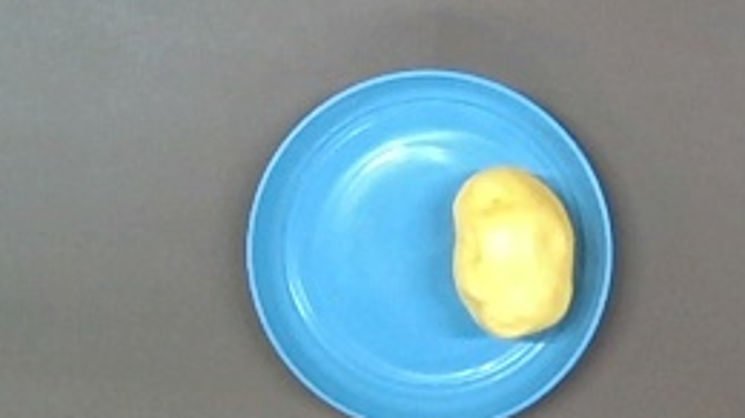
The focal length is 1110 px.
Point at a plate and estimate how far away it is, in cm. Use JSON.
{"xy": [362, 313], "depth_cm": 62.0}
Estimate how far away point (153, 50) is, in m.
0.62
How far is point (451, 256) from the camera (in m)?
0.62
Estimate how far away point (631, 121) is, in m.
0.62
